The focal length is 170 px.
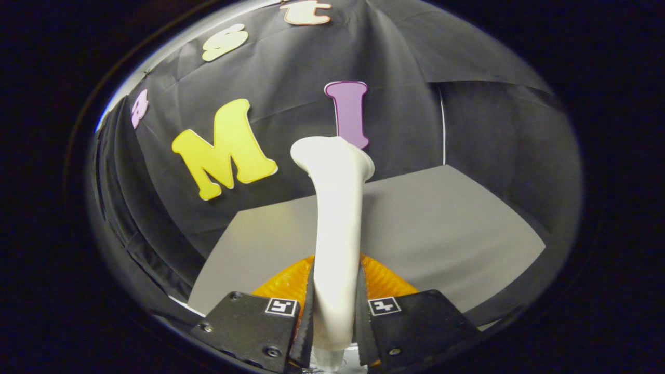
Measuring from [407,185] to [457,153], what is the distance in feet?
1.216

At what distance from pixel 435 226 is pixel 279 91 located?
1.775 feet

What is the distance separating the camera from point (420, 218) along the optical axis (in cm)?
21.2

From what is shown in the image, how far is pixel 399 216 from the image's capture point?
0.228 metres

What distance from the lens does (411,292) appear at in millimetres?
75

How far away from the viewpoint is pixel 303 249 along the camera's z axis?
0.214 metres

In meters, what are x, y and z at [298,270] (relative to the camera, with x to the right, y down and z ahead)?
(-0.029, 0.071, 0.110)

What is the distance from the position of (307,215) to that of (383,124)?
410 mm

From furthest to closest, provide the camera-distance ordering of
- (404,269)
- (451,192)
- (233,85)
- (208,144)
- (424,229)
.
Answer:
(208,144) → (233,85) → (451,192) → (424,229) → (404,269)

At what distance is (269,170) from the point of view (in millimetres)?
521

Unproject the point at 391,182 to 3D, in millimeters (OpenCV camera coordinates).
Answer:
(110, -16, 325)

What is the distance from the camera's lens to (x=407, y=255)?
163 mm

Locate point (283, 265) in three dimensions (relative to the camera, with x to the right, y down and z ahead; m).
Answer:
(-0.070, 0.114, 0.191)

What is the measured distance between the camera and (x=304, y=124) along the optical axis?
472mm

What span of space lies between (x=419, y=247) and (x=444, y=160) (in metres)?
0.549

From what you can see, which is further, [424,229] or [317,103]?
[317,103]

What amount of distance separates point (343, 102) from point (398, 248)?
0.473 meters

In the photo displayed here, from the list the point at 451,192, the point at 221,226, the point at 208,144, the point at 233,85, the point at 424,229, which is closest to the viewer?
the point at 424,229

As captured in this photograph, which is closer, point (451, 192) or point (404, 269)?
point (404, 269)

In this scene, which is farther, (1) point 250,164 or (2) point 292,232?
(1) point 250,164

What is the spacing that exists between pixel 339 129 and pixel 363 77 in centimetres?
22.2

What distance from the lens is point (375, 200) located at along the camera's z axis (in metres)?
0.282

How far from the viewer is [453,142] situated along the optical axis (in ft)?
1.544
